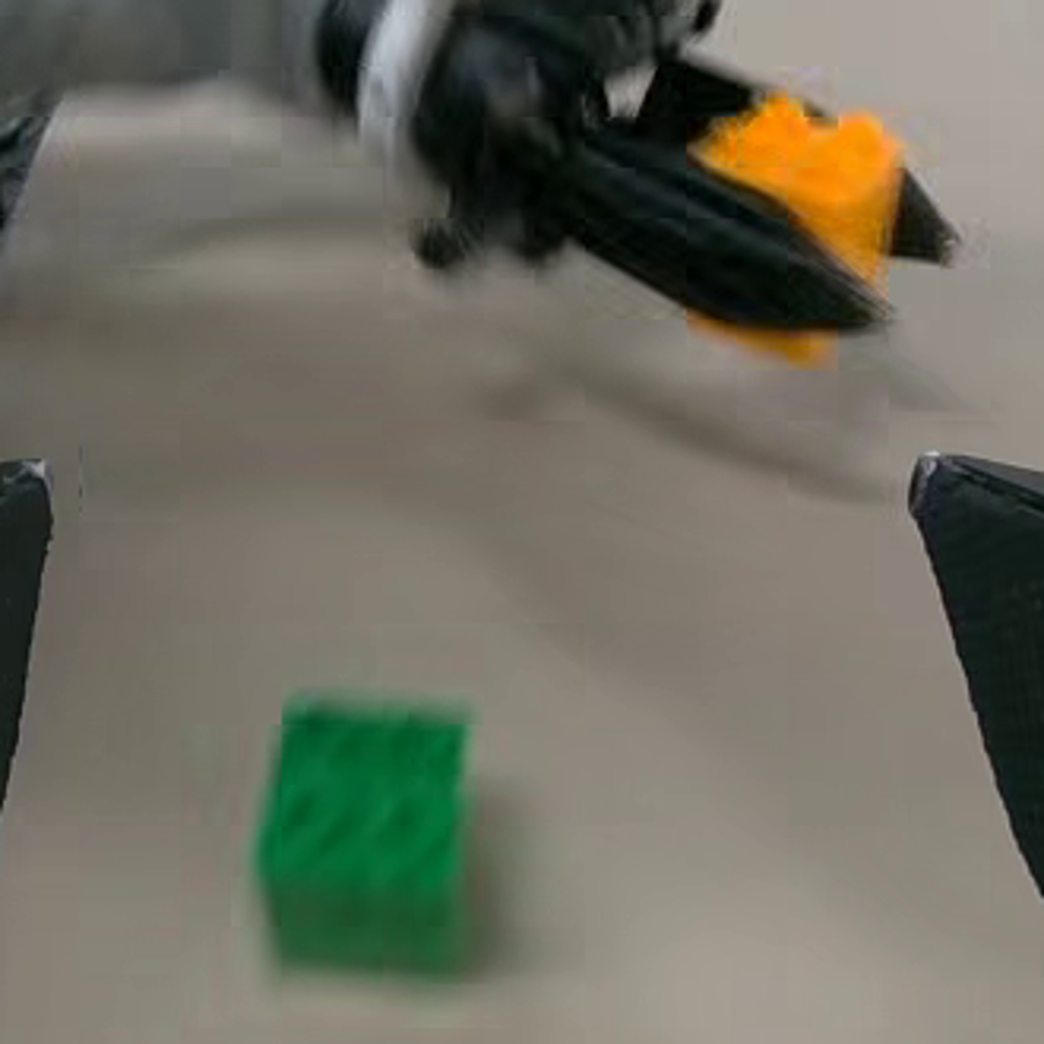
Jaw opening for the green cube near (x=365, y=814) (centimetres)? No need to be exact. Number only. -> 3
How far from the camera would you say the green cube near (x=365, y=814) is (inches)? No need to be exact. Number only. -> 7
